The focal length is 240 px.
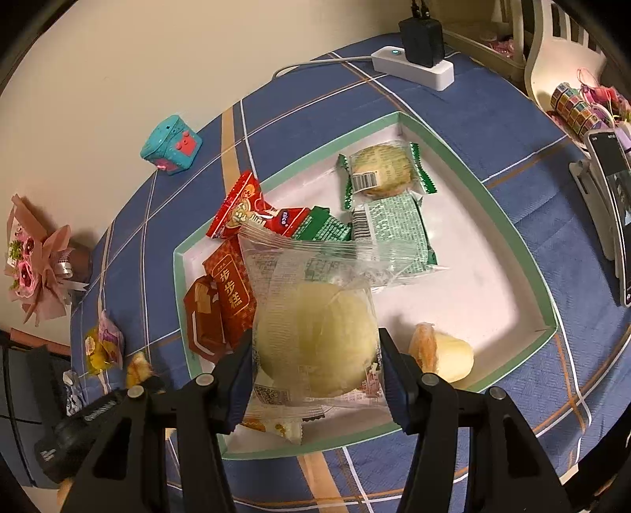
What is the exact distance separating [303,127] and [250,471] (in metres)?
0.392

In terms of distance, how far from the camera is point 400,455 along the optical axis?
5.35 inches

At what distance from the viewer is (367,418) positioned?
154 mm

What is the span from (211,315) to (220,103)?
0.408 meters

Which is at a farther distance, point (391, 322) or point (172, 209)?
point (172, 209)

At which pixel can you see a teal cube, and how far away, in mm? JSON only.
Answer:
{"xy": [172, 144], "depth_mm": 305}

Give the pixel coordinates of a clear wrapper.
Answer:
(316, 343)

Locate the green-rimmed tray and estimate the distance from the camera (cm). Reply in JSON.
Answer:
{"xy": [509, 233], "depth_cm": 13.1}

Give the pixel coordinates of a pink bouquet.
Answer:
[40, 257]

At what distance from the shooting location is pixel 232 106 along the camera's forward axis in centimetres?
37.2

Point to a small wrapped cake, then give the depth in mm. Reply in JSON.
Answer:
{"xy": [442, 353], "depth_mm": 115}

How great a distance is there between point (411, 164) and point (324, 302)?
5.95 inches

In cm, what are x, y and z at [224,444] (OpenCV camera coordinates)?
(-8.4, 16.3, 17.3)

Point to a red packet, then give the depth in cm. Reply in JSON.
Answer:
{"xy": [252, 209], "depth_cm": 19.8}

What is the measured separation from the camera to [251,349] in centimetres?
9.6

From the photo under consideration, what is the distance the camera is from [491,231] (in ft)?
0.487

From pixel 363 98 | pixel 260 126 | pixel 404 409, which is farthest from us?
pixel 260 126

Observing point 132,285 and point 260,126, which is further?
point 132,285

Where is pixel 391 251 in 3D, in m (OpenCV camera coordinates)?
(0.048, -0.012, 0.146)

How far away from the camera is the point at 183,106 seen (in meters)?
0.335

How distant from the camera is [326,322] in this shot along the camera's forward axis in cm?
9.4

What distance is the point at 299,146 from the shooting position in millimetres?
257

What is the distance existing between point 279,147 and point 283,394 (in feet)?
0.885
